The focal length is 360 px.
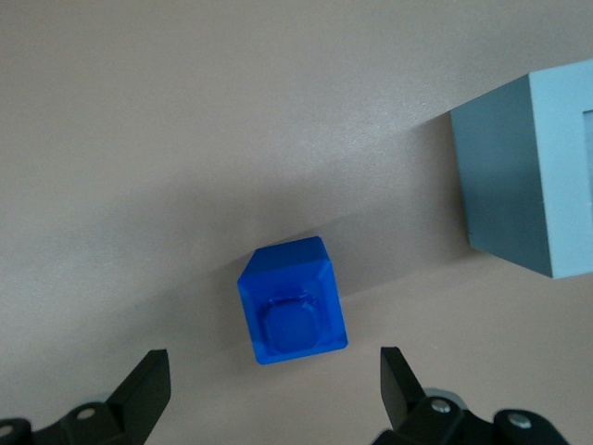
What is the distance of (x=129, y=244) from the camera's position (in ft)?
0.776

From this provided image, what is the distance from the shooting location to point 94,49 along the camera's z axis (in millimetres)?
222

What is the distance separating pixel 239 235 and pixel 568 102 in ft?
0.609

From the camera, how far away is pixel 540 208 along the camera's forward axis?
15.6 centimetres

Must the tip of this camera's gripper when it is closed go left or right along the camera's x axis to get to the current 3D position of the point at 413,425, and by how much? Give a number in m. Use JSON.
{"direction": "right", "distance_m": 0.037}

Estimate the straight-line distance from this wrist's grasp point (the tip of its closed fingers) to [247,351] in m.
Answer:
0.101

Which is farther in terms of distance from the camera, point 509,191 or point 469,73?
point 469,73

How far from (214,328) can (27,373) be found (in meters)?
0.135

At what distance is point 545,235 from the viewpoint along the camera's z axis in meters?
0.156

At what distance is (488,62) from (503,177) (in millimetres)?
91

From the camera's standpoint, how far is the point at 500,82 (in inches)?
8.83

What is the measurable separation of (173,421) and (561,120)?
29.0 centimetres

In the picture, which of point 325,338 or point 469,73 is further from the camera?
point 469,73

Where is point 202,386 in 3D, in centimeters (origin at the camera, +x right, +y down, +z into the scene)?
(-6.9, 11.4, 24.8)

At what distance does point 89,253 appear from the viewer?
23.7cm

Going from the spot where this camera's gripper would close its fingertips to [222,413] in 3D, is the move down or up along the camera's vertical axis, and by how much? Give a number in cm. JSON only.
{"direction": "down", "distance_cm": 8.1}

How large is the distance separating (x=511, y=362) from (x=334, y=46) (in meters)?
0.243

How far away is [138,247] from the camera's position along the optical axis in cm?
23.7

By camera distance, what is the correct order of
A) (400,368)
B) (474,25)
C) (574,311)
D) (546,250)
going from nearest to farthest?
(400,368) < (546,250) < (474,25) < (574,311)

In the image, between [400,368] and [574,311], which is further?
[574,311]

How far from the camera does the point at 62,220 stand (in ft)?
0.770

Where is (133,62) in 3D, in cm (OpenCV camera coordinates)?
(-10.5, -10.1, 22.3)

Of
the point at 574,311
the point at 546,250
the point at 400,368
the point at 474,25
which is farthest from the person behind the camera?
the point at 574,311

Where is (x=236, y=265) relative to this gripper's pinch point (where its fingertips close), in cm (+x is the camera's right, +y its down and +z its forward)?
(-3.3, -2.5, 8.4)

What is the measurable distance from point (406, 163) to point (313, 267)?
0.357ft

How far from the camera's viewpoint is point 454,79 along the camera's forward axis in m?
0.224

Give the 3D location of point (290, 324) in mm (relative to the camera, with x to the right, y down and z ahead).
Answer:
(-5, 45, 159)
